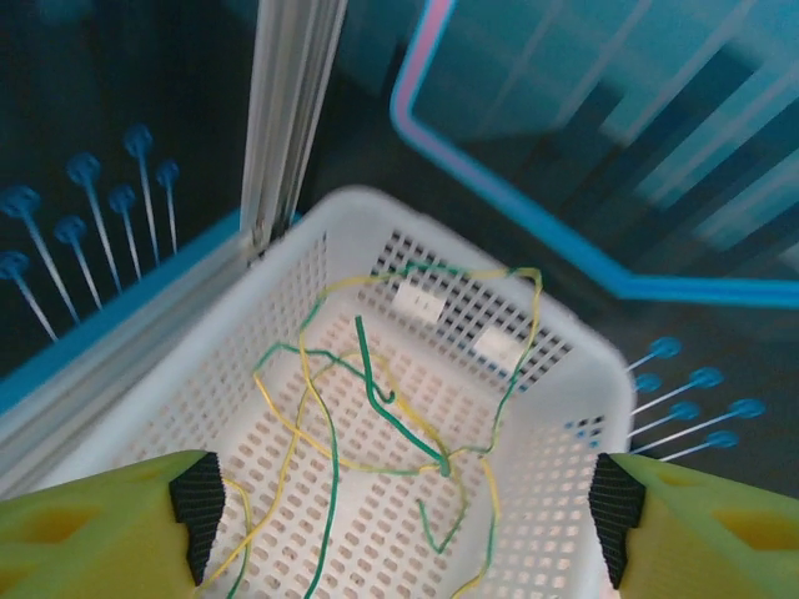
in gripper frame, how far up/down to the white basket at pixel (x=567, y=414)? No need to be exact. 17 cm down.
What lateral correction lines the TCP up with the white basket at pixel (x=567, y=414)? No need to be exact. 12 cm to the right.
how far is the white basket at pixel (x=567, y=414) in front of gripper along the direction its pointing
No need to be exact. Approximately 22 cm.
